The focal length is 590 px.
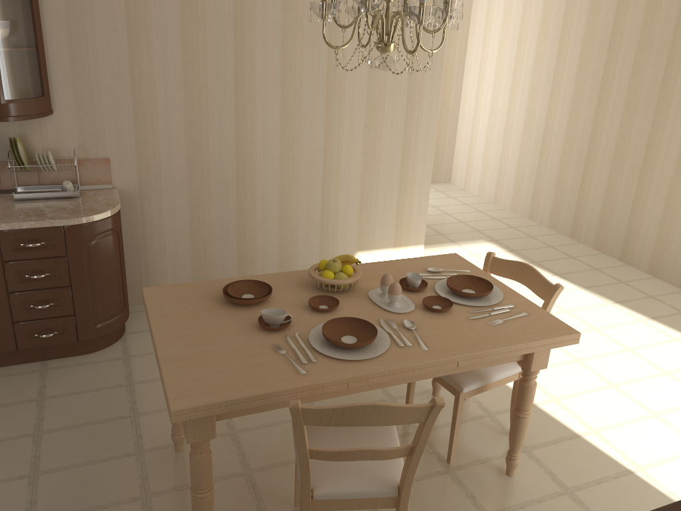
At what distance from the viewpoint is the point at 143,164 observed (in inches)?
146

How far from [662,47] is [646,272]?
1.84 m

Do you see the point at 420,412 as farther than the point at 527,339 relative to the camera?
No

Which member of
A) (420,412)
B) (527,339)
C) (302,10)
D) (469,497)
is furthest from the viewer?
(302,10)

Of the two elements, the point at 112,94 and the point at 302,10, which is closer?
the point at 112,94

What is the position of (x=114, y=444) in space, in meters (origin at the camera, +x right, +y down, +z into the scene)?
(-1.04, 0.87, 2.72)

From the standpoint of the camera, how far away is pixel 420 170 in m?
4.51

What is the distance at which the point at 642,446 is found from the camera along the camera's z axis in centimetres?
290

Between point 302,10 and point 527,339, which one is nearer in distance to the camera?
point 527,339

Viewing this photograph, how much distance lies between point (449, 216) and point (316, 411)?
4852 mm

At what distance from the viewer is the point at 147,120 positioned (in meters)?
3.63

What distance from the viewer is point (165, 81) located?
3.59 meters

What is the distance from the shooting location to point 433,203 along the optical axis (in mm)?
6743

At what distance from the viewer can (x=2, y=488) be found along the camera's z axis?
8.00 feet

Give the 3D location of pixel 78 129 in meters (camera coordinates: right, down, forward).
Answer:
(-1.56, -0.75, 3.50)

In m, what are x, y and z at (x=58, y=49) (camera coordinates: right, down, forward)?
(-1.59, -1.16, 3.31)

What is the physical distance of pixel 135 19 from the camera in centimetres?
341

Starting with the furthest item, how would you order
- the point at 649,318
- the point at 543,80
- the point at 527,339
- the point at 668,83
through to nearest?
the point at 543,80
the point at 668,83
the point at 649,318
the point at 527,339

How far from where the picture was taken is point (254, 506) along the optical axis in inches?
95.1

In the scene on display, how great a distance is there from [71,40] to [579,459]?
3464mm

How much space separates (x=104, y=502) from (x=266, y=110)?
8.22ft

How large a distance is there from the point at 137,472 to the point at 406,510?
124 cm

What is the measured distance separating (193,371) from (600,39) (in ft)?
16.2
